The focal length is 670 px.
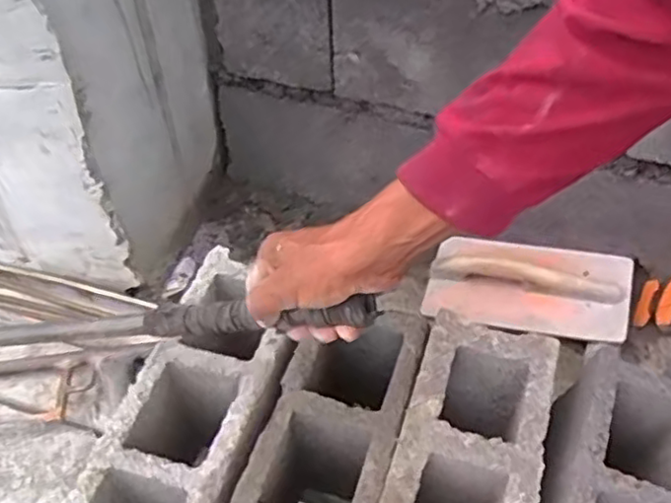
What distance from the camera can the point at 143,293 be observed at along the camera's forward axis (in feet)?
3.612

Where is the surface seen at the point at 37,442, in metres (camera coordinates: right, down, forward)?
(-0.379, 0.245, 0.867)

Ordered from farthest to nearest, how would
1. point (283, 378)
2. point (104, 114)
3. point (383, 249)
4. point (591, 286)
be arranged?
1. point (591, 286)
2. point (104, 114)
3. point (283, 378)
4. point (383, 249)

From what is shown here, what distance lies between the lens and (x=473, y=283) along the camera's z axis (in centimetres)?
106.7

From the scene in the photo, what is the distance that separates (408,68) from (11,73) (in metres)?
0.499

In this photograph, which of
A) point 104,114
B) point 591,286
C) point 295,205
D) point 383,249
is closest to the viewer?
point 383,249

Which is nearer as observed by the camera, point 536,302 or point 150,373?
point 150,373

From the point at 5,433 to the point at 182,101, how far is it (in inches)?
21.05

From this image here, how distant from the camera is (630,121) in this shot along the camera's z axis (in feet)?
1.314

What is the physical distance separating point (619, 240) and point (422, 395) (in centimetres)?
56.3

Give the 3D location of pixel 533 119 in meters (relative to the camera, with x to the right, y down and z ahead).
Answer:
(0.122, -0.080, 0.410)

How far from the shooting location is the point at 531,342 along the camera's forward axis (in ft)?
2.231

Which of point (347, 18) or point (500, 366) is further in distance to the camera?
point (347, 18)

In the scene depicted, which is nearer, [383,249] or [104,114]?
[383,249]

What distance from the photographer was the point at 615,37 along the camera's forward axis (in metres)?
0.371

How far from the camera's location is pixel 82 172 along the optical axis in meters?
0.891

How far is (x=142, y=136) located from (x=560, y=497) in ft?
2.390

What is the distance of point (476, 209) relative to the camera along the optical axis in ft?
1.468

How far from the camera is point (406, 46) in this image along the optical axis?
93.8cm

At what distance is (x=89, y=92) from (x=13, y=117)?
93 mm

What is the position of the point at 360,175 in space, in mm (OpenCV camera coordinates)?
(44, -127, 1142)

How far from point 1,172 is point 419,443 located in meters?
0.668

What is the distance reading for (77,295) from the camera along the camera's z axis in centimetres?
106.8
